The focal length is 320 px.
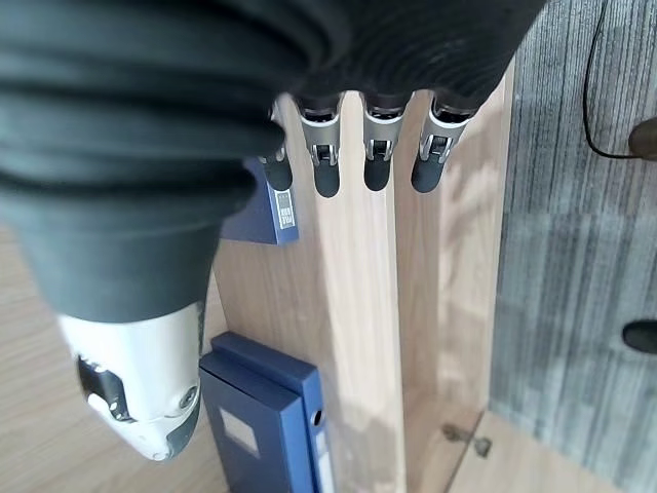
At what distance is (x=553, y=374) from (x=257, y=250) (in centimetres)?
69.8

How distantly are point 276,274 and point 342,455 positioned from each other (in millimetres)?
305

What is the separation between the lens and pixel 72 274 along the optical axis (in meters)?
0.048

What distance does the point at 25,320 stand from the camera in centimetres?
39.6

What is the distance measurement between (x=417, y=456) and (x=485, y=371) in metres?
0.240

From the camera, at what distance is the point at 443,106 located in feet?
0.375

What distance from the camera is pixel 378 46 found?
6.2cm

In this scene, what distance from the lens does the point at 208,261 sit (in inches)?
2.37

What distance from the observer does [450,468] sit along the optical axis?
64.8cm

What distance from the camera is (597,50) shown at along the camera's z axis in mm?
523

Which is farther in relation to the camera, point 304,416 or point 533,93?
point 533,93

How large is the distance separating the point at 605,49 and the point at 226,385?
816 millimetres

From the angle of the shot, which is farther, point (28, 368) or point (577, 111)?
point (577, 111)

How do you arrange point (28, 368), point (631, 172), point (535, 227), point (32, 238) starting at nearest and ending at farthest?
point (32, 238)
point (28, 368)
point (631, 172)
point (535, 227)

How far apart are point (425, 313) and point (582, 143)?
441 mm

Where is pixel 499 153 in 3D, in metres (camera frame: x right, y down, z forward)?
(0.340, -0.198, 0.600)

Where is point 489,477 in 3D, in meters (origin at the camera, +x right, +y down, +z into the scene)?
(0.344, 0.430, 0.639)

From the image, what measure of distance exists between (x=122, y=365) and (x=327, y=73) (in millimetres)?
70

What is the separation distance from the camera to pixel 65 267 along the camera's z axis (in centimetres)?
4.7

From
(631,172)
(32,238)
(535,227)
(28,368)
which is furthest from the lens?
(535,227)

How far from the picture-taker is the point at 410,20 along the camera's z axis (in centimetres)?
5.8

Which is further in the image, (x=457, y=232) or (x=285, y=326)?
(x=457, y=232)

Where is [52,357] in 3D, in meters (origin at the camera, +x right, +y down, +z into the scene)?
(-0.348, 0.129, 0.425)
